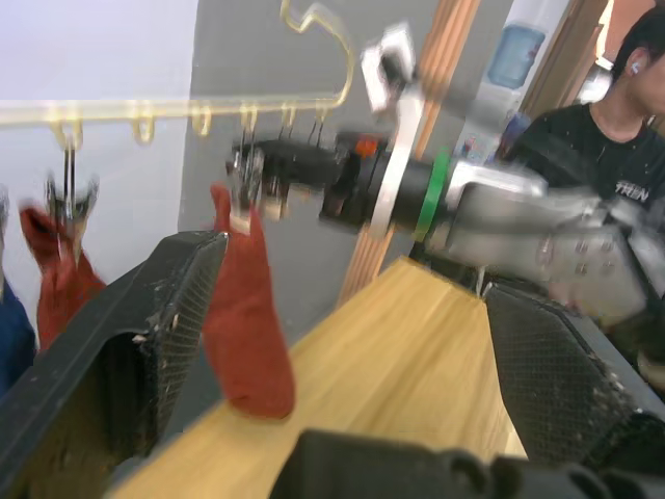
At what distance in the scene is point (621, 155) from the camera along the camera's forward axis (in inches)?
35.55

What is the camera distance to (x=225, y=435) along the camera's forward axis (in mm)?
364

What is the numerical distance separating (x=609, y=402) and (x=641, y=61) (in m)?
1.054

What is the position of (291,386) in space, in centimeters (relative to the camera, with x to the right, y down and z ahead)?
(-3.8, 12.8, 38.3)

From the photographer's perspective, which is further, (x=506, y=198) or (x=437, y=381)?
(x=437, y=381)

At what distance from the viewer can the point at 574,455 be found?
70 millimetres

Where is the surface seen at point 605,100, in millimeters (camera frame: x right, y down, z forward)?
(605, -329, 897)

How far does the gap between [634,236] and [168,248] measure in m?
0.233

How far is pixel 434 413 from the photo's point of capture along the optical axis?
409 millimetres

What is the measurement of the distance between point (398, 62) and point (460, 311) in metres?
0.400

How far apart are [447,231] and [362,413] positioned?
238 millimetres

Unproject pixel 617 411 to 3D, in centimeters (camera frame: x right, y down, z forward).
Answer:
(4.4, 2.5, 6.2)

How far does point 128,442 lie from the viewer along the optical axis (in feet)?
0.223

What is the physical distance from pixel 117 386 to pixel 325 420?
0.359 meters

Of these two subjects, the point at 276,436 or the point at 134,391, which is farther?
the point at 276,436

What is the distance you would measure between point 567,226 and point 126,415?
226 millimetres

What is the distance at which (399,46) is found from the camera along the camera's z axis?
231 mm

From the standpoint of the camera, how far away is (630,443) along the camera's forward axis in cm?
6.1

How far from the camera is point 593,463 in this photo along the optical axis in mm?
65

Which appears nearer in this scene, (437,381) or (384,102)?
(384,102)

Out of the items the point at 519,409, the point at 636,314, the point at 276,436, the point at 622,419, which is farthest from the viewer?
the point at 276,436

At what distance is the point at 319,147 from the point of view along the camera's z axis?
0.791ft

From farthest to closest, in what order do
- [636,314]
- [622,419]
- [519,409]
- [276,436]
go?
[276,436] > [636,314] > [519,409] > [622,419]
